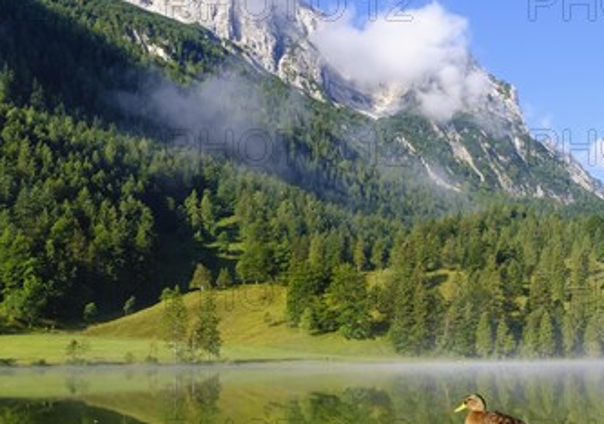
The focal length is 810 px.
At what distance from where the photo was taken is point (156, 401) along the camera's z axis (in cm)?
5639

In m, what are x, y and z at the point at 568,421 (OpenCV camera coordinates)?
(14.10, 11.10, 41.94)

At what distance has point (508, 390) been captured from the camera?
65.9 meters

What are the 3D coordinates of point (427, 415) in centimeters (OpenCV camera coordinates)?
(715, 1167, 4567)

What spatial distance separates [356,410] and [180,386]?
1042 inches

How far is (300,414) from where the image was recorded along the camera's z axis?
46354mm

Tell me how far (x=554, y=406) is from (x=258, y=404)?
1894 cm

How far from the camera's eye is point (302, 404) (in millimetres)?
52381

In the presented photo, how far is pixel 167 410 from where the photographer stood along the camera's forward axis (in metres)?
49.5

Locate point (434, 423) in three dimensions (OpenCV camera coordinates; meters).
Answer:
(6.91, 11.03, 41.68)

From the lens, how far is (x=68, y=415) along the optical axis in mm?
46527

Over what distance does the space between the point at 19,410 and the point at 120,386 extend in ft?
71.9

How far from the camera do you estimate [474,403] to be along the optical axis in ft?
89.5

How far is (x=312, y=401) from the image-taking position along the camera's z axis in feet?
181

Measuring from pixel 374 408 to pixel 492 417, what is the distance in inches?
1006

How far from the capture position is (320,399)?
5675 centimetres

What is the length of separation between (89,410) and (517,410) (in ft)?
85.0

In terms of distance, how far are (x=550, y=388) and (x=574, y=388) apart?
6.61 feet
